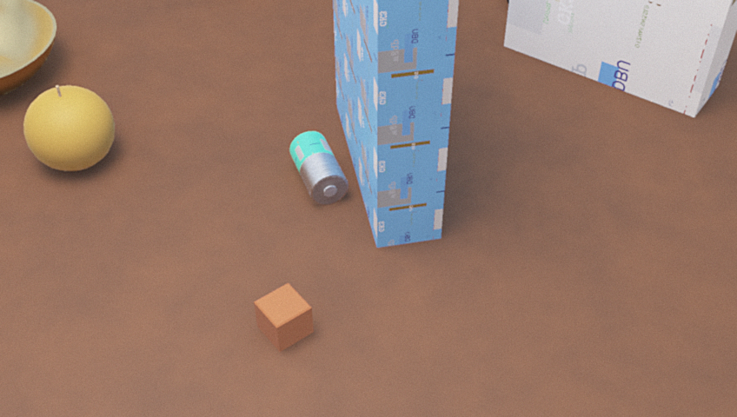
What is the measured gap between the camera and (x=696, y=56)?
78.9 cm

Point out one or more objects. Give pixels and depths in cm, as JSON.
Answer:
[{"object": "battery", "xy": [318, 168], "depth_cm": 72.9}]

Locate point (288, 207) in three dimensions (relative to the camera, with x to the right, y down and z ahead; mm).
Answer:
(-68, -1, 742)

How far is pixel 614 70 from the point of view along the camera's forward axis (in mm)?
849

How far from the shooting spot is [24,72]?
0.819 m

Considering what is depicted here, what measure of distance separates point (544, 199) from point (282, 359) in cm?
26.8

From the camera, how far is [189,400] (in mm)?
604

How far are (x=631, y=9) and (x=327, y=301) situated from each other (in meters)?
0.391

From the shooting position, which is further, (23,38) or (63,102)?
(23,38)

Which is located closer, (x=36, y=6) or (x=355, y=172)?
(x=355, y=172)

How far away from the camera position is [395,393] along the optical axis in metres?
0.608

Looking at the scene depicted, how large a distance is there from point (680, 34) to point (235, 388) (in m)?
0.495

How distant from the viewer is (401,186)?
2.184 feet

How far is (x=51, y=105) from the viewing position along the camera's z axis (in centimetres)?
73.4

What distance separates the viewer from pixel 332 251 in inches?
27.76

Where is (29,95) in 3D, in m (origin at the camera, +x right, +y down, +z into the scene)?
(-0.329, -0.109, 0.856)

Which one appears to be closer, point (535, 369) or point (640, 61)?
point (535, 369)

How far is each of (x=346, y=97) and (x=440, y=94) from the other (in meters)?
0.168
